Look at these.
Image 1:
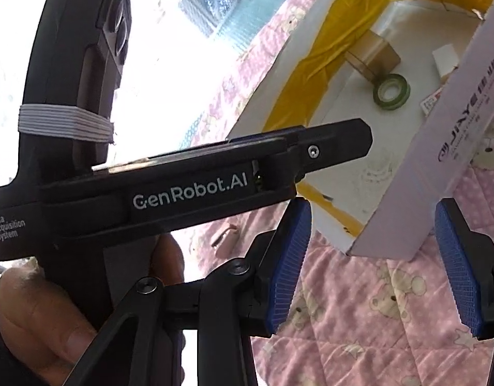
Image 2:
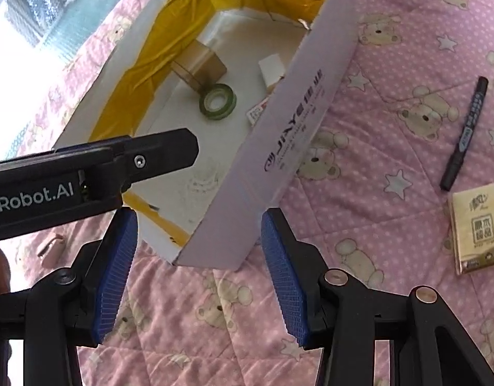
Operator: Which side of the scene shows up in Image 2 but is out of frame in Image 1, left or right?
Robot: right
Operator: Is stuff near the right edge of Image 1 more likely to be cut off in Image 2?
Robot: no
